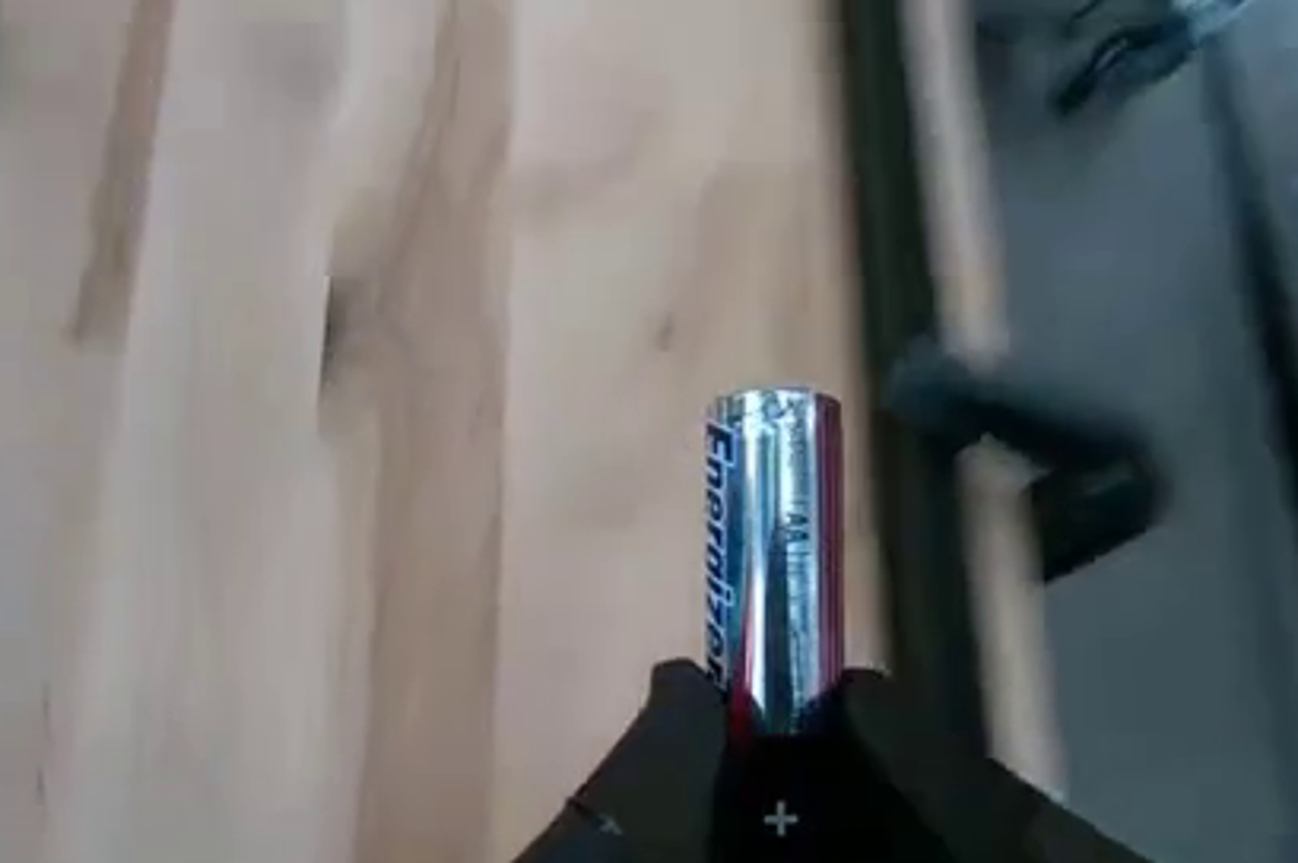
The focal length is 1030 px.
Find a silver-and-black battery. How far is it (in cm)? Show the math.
Location: (772, 575)
Edge pixels: (706, 636), (842, 636)
Span in pixels = 842 - 706 = 136 px
Physical span ~ 1.3 cm
Depth = focal length * physical span / span in pixels = 1030 * 1.3 / 136 = 9.8 cm
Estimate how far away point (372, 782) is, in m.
0.219
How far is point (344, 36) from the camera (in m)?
0.269
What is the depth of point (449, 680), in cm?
22.9
